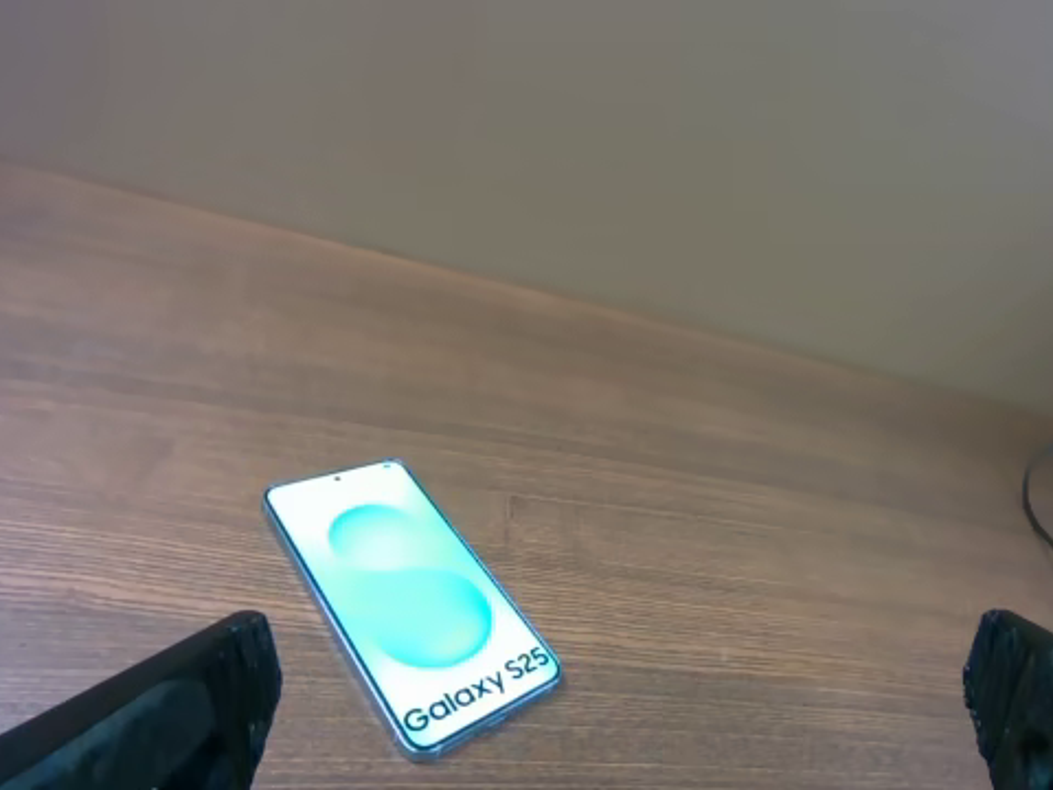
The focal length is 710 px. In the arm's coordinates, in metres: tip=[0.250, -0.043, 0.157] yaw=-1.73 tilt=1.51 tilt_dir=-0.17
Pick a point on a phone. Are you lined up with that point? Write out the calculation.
Phone: pixel (455, 659)
Spot straight below the gripper: below the image
Gap right in the image ≈ -0.014 m
Gap up in the image ≈ 0.124 m
Image right, in the arm's axes = (cos(yaw), sin(yaw)) = (cos(-1.73), sin(-1.73)) = (-0.159, -0.987)
Image up, in the arm's axes = (-sin(yaw), cos(yaw)) = (0.987, -0.159)
Move = gap right * image right + gap up * image up = -0.014 * (-0.159, -0.987) + 0.124 * (0.987, -0.159) = (0.125, -0.006) m
Target = tip + move = (0.250, -0.043) + (0.125, -0.006) = (0.375, -0.049) m
Length of the move = sqrt(0.125^2 + (-0.006)^2) = 0.125 m
Lined up (within 0.02 m)? 0.125 >= 0.02, so no
